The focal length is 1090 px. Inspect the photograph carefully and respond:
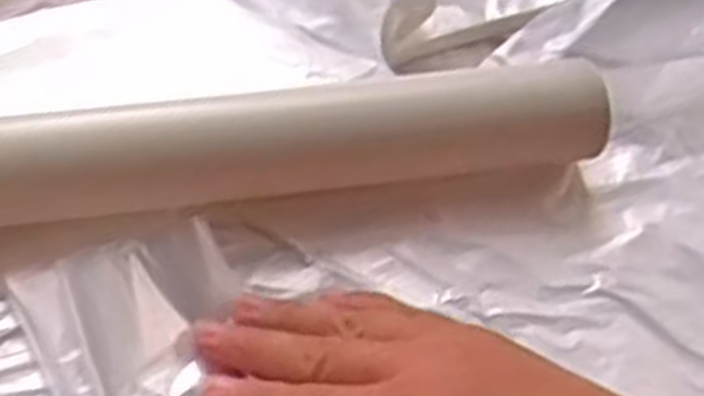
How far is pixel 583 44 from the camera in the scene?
1.564 ft

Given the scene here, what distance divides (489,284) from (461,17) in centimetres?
13.0

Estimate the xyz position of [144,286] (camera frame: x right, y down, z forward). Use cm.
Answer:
(-7.1, 3.1, 37.5)

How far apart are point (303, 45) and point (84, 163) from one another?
11.4cm

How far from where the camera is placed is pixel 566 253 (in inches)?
16.58

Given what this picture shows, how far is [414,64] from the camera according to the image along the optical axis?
18.75 inches

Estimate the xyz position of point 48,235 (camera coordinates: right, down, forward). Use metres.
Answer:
(-0.109, 0.014, 0.387)

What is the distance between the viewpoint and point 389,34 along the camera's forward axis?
465 mm

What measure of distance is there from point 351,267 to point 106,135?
10.2 cm

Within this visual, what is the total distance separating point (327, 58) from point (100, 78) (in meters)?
0.096

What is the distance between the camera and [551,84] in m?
0.417

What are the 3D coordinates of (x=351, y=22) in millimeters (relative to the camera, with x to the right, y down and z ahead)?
(0, -74, 459)

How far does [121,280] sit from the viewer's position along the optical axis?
1.222 ft

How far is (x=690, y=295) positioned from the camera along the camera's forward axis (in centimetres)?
42.0

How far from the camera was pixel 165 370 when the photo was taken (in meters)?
0.366

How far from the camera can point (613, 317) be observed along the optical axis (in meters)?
0.408
